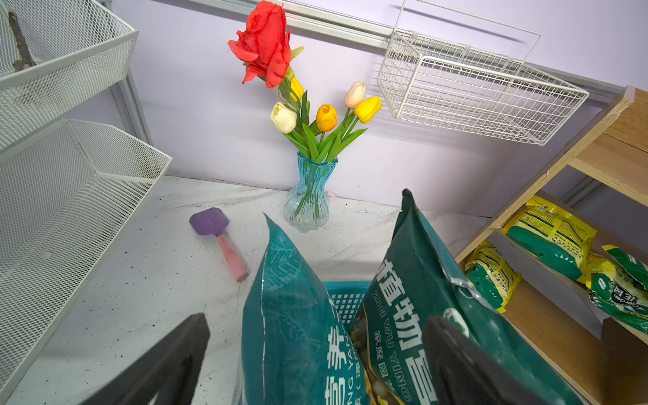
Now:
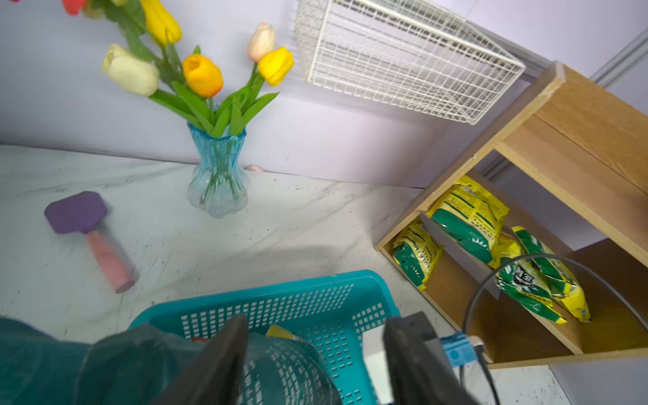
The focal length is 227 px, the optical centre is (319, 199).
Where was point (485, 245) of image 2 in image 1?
[572, 261]
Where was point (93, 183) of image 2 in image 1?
[217, 202]
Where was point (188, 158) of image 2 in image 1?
[279, 186]
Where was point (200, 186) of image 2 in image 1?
[292, 206]
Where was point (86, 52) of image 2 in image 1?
[232, 111]
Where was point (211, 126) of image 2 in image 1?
[317, 154]
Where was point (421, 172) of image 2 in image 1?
[487, 200]
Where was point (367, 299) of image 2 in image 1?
hidden
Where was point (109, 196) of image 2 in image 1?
[227, 212]
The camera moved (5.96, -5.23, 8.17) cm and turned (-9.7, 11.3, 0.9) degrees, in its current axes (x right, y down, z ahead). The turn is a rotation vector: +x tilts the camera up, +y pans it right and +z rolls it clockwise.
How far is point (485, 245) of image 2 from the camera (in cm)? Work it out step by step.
Same point in image 1: (572, 261)
Lens distortion: small
Corrected for the turn = (572, 261) rotated by (9.7, -11.3, -0.9) degrees = (485, 211)
Shift in y = 211 - 245 = -34 px
Pixels from centre = 211 - 199 = 12 px
Depth = (focal length · move down - pixels from centre · move ahead) / shift = (227 · (-5.23) - 12 · 8.17) / (-34) = (-1187.21 - 98.04) / (-34) = -1285.25 / (-34) = 37.8 cm
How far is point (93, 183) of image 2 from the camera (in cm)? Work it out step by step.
Same point in image 1: (217, 202)
Lens distortion: small
Corrected for the turn = (217, 202) rotated by (9.7, -11.3, -0.9) degrees = (155, 163)
Shift in x = 155 - 93 = 62 px
Pixels from centre = 155 - 319 = -164 px
Depth = (focal length · move right - pixels from centre · move ahead) / shift = (227 · 5.96 - (-164) · 8.17) / 62 = (1352.92 - (-1339.88)) / 62 = 2692.8 / 62 = 43.4 cm
